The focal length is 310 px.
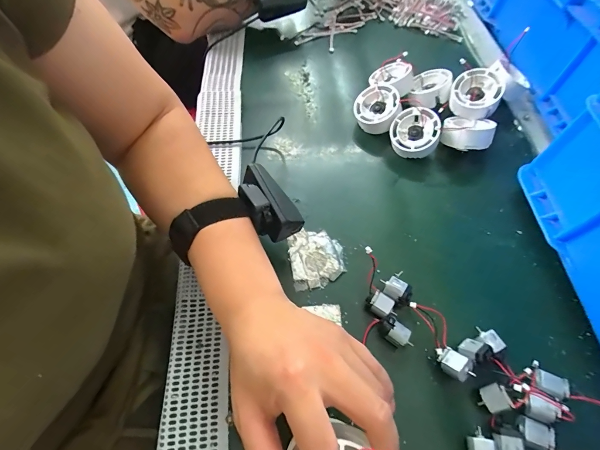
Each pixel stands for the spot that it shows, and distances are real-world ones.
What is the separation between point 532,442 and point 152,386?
30.7cm

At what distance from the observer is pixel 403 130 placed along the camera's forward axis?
0.377 m

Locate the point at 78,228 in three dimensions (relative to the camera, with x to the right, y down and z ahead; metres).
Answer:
(-0.114, 0.002, 0.161)

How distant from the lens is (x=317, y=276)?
30.6 centimetres

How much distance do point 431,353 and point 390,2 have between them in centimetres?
59.2

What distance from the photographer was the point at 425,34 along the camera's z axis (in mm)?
528

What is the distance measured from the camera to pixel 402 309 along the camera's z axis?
11.59 inches

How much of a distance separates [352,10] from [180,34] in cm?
29.4

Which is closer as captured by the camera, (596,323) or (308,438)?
(308,438)

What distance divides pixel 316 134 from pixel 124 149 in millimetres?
244

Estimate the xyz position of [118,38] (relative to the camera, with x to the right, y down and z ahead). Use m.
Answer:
(-0.133, -0.137, 0.229)

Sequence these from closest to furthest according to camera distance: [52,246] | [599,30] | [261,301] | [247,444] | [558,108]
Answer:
1. [52,246]
2. [247,444]
3. [261,301]
4. [599,30]
5. [558,108]

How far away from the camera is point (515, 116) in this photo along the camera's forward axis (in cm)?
40.8

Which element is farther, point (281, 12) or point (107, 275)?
point (281, 12)

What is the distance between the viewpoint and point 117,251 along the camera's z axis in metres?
0.186

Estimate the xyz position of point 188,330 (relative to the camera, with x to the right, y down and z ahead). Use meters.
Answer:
(-0.099, 0.094, 0.277)

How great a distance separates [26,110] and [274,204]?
6.55 inches

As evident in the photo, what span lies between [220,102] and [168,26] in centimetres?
15.1

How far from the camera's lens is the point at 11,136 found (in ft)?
0.459

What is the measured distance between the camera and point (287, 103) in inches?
17.42

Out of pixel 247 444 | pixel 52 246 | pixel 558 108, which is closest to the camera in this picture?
pixel 52 246

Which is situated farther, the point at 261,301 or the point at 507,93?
the point at 507,93

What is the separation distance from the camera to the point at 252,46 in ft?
1.695
